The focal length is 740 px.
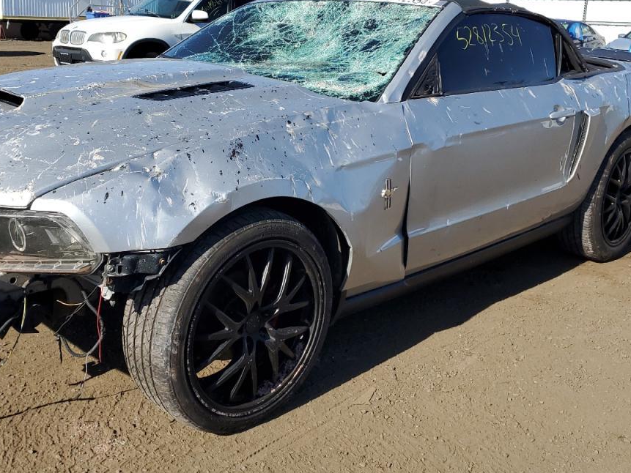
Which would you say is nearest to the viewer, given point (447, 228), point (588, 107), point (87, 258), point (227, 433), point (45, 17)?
point (87, 258)

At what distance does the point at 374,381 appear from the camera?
10.9ft

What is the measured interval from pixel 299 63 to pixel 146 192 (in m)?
1.51

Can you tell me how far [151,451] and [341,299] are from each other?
38.2 inches

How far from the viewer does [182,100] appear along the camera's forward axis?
301 cm

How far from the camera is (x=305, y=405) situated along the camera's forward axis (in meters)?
3.11

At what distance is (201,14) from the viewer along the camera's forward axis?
9815 mm

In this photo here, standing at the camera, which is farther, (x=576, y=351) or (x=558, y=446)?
(x=576, y=351)

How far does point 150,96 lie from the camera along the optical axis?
10.0ft

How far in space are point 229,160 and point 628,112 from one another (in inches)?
125

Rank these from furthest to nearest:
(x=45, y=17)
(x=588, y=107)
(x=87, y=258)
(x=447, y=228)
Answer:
(x=45, y=17) → (x=588, y=107) → (x=447, y=228) → (x=87, y=258)

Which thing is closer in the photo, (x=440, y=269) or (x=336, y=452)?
(x=336, y=452)

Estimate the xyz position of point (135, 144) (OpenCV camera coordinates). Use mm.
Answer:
(-626, -319, 2540)

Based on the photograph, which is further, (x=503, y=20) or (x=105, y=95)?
(x=503, y=20)

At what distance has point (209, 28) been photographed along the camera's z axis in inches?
172

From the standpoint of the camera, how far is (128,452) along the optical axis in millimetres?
2688

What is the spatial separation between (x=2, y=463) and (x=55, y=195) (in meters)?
0.99

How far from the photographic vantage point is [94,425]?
9.26ft

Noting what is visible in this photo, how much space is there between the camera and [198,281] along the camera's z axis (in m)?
2.48

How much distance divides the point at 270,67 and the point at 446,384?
170cm

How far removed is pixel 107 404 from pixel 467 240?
183 cm

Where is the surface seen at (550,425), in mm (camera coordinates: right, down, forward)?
(941, 759, 3125)

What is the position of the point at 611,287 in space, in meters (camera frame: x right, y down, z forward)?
(1.78, 0.30, 4.66)
